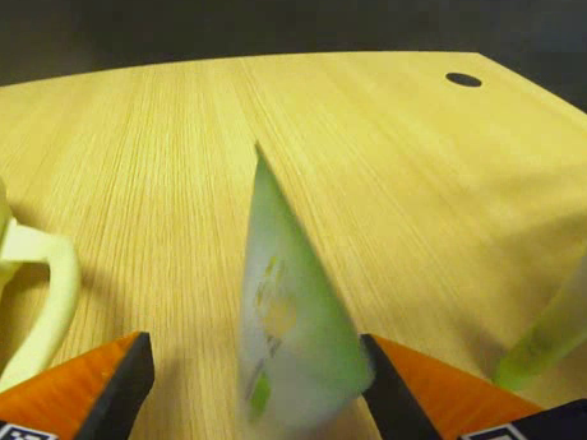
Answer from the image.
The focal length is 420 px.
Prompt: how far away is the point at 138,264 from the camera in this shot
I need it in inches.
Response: Around 10.0 in

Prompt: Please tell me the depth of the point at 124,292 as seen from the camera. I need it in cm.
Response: Around 23.7 cm

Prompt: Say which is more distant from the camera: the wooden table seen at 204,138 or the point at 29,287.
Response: The wooden table seen at 204,138

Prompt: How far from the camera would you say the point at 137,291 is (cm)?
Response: Around 23.9 cm

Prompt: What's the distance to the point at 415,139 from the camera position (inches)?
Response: Around 15.4 in

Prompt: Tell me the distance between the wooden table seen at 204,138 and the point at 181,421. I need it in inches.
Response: Around 11.4 in

